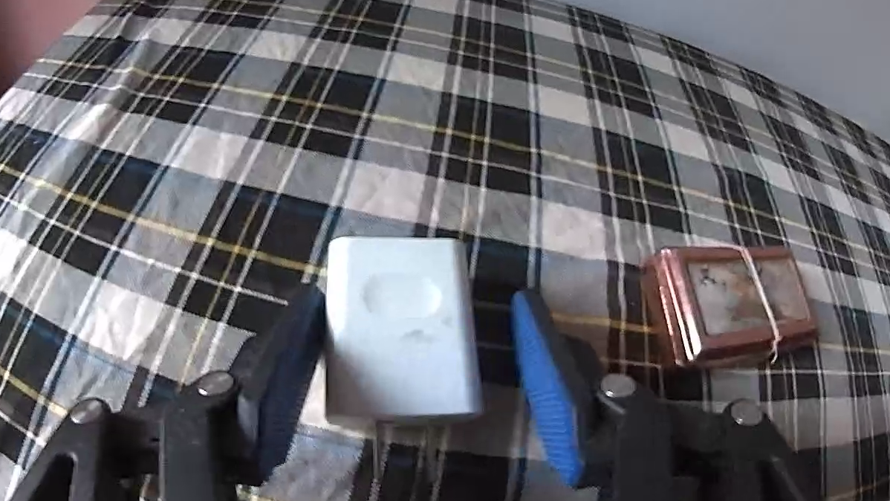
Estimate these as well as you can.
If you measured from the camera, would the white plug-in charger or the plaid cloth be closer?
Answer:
white plug-in charger
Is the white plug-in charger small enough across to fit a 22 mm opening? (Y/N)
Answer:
N.
